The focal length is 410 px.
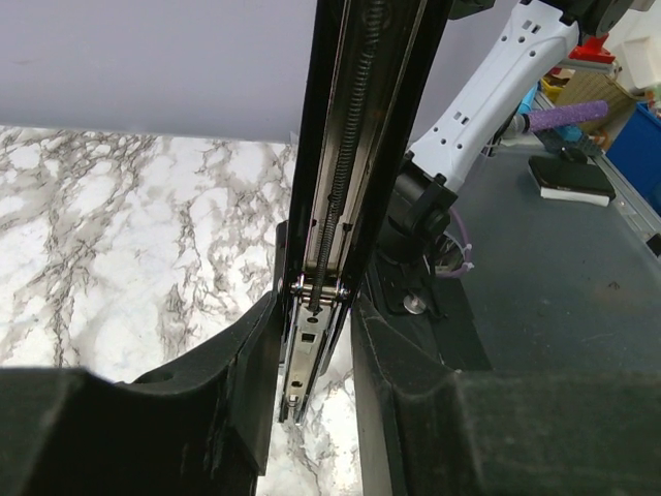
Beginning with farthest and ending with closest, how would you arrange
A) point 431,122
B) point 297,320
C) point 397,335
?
point 431,122 → point 297,320 → point 397,335

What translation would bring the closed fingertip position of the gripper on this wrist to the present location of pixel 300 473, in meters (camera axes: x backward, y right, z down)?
(-0.221, -0.024, 0.185)

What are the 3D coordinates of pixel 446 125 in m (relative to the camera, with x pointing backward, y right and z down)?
(-0.436, 0.122, -0.137)

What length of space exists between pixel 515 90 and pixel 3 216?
2.010ft

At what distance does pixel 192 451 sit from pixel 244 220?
520 millimetres

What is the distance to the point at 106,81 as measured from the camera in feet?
2.043

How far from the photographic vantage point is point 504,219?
65.6 centimetres

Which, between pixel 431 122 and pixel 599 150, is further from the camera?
pixel 599 150

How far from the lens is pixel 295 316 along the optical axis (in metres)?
0.136

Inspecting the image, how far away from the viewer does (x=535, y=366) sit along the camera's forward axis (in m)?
0.487

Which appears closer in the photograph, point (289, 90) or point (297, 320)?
point (297, 320)

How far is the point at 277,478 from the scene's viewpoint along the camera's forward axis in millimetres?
364

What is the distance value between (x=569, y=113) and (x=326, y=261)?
91.2cm

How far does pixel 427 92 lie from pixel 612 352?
0.502 m

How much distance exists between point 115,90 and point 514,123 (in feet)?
2.377

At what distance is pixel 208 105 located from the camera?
0.677 m

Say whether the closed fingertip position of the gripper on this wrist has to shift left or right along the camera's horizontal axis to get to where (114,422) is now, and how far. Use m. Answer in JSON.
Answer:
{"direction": "left", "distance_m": 0.017}

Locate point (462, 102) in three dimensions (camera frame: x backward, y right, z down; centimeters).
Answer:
(-42.9, 13.7, -16.0)

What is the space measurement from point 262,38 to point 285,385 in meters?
0.587

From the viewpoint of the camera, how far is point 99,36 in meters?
0.577

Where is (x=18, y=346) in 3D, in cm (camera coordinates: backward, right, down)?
(-39.8, -31.4, 9.3)

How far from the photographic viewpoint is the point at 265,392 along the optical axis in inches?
4.45

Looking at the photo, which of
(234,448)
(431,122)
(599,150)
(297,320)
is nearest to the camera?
(234,448)

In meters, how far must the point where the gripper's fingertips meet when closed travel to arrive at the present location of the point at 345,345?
0.328

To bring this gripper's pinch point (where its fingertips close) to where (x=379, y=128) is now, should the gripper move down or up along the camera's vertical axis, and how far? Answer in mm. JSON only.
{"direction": "up", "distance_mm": 46}

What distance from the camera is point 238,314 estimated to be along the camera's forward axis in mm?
465
